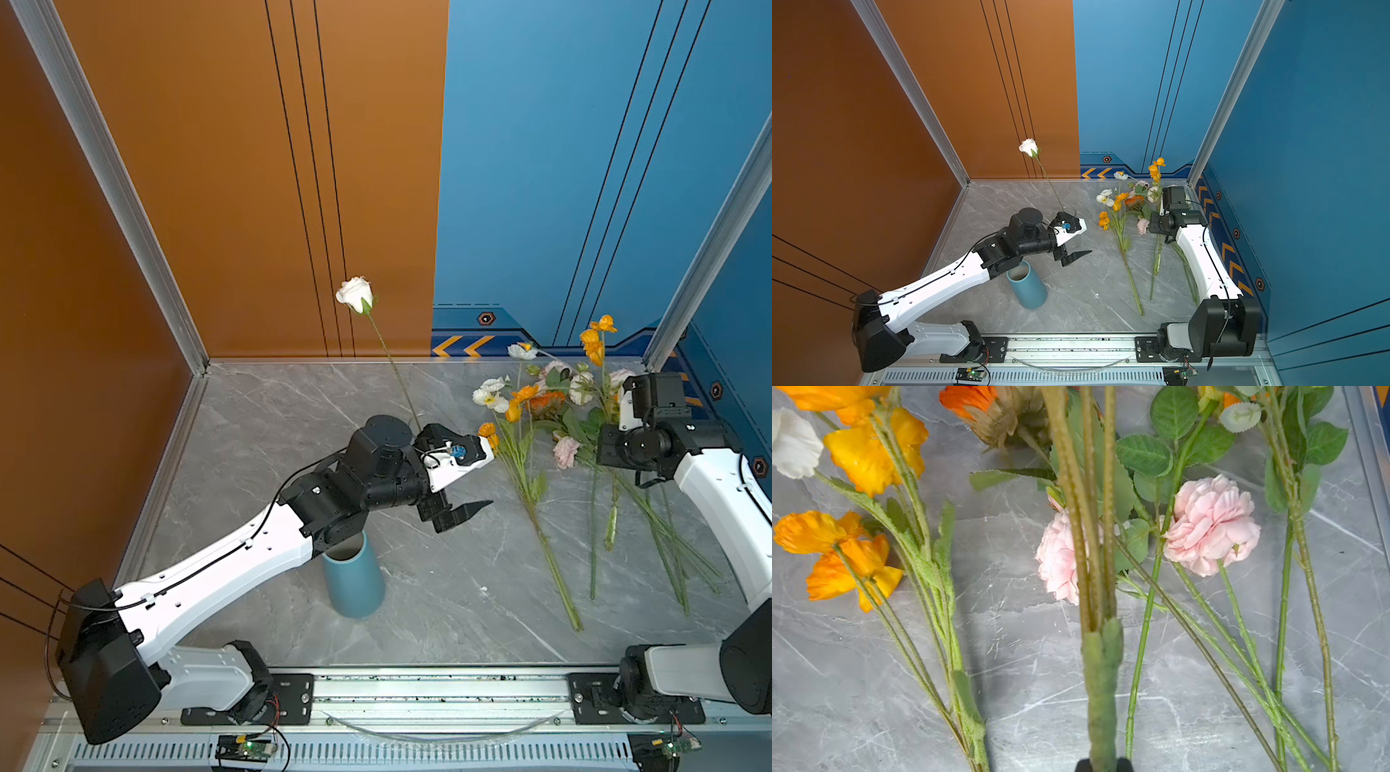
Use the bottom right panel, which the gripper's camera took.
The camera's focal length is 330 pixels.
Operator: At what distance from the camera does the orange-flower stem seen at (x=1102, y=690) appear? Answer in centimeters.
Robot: 7.8 cm.
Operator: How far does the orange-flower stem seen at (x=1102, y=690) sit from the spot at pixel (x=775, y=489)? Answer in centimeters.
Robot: Around 38.8 cm, point to point.
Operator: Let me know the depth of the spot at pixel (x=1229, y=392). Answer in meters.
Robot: Around 0.240 m.
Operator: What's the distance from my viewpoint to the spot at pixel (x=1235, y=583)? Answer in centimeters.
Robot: 26.8 cm from the camera.
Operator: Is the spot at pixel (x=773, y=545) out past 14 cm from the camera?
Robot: yes
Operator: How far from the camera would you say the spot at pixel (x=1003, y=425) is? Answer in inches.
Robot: Its depth is about 9.8 in.
